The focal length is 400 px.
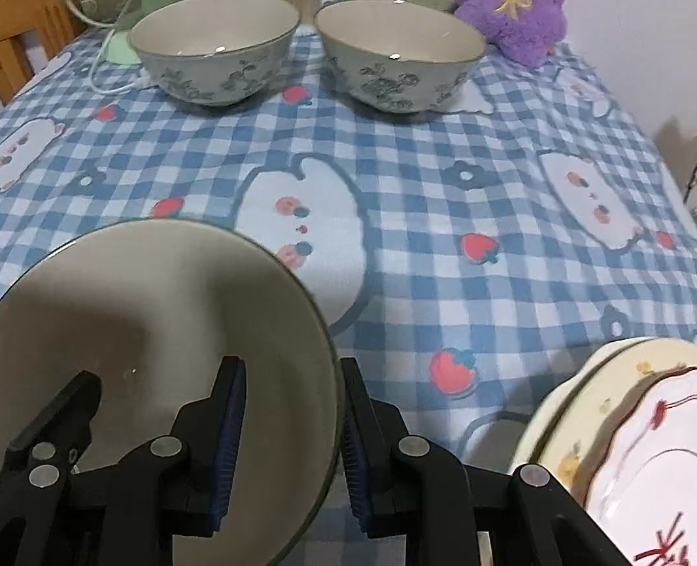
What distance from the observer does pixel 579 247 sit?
0.23 m

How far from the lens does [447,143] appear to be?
0.912 ft

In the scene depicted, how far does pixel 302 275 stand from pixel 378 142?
0.12 m

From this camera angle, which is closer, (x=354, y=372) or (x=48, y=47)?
(x=354, y=372)

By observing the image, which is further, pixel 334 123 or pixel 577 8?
pixel 577 8

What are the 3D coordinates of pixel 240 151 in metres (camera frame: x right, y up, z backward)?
(-0.070, 0.088, -0.251)

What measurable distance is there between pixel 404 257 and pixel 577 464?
0.14m

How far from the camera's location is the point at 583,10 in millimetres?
405

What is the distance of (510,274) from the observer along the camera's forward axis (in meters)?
0.21

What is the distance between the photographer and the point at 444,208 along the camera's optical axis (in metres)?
0.24

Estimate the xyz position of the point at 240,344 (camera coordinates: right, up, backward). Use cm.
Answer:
(-3.8, -2.2, -13.8)

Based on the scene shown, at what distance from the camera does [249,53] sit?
214mm

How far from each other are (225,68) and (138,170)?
0.298ft

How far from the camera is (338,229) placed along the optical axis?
22.3 centimetres

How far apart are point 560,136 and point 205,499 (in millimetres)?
359

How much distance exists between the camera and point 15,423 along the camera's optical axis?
97 millimetres

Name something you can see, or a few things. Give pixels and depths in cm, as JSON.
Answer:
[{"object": "worktop", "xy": [454, 238], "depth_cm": 22.7}]

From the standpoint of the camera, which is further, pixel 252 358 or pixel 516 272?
pixel 516 272
